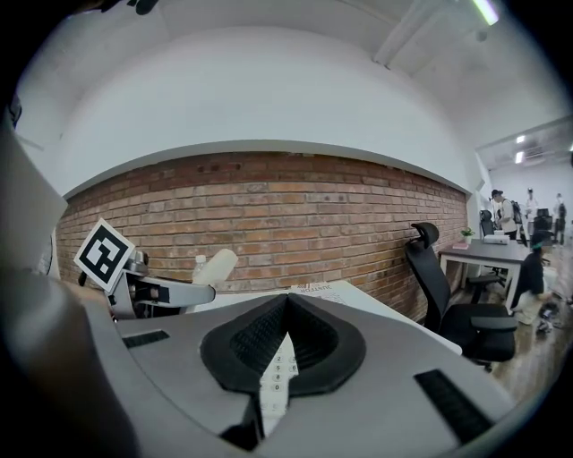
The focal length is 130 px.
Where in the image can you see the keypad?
[277,375]

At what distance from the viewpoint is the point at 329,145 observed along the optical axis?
1.814 ft

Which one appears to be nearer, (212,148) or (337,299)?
(337,299)

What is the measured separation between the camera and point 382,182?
754 mm

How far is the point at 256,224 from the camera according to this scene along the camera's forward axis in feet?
2.047

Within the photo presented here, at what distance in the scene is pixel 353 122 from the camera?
57.3cm

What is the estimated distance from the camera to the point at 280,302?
0.096 meters

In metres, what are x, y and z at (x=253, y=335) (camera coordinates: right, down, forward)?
(-0.020, 0.061, 0.064)

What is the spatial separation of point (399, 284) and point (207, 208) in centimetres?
130.7

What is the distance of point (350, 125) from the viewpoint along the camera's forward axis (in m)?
0.569

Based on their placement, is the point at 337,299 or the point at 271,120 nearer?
the point at 337,299

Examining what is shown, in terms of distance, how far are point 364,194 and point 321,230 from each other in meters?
0.354

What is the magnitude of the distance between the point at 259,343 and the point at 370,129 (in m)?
0.948

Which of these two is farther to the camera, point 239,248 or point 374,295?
point 374,295

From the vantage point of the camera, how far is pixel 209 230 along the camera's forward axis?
0.587 meters

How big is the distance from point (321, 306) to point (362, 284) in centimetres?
80.4

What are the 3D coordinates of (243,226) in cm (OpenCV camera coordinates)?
(-20.8, -0.6, 61.4)

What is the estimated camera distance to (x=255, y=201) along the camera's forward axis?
625 millimetres
